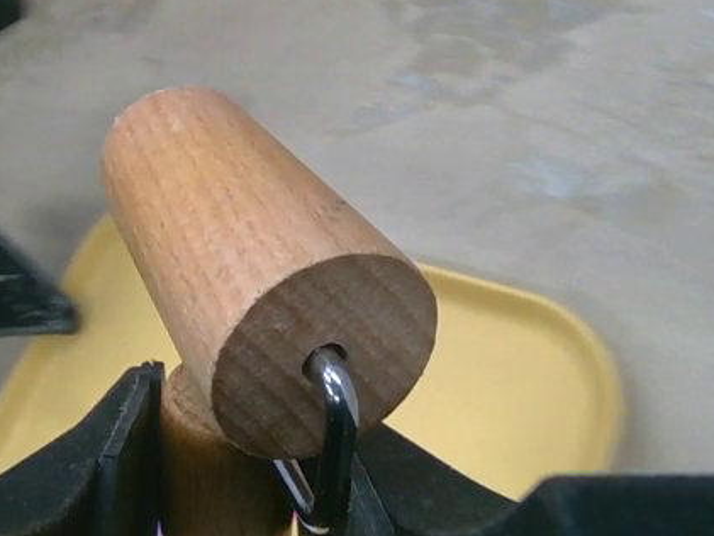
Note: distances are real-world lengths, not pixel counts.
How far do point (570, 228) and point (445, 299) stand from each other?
48 mm

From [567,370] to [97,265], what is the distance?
0.199 m

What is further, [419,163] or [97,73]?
[97,73]

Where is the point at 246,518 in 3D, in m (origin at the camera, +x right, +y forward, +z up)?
(-0.017, 0.110, -0.037)

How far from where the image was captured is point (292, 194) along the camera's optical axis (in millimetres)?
97

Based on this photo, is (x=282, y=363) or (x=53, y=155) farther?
(x=53, y=155)

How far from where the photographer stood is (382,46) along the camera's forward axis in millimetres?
320

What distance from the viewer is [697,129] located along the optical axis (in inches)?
10.31

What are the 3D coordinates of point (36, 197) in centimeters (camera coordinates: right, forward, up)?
(-16.3, 35.3, 3.5)

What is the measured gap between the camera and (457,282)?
0.847 feet

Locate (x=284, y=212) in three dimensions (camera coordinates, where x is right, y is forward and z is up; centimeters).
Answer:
(-0.9, 9.2, 0.7)

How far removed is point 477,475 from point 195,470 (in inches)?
5.76

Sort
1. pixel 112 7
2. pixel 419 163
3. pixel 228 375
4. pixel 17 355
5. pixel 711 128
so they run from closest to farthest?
pixel 228 375 → pixel 711 128 → pixel 419 163 → pixel 17 355 → pixel 112 7

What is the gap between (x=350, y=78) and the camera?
0.319 meters

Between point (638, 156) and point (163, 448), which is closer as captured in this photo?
point (163, 448)

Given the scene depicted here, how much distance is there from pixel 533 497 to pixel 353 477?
5.0 centimetres

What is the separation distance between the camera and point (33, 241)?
13.42 inches

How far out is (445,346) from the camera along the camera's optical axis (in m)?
0.255

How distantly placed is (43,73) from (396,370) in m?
0.371

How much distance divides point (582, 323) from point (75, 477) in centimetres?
18.7

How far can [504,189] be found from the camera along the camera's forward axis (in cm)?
27.5

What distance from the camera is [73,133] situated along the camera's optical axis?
1.193 feet

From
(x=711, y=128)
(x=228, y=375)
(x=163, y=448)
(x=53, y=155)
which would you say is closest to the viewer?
(x=228, y=375)
